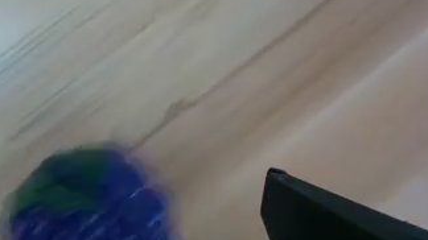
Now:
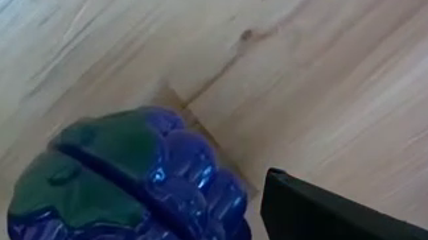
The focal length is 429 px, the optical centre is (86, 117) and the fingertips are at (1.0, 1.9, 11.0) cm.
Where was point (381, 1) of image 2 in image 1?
[275, 84]
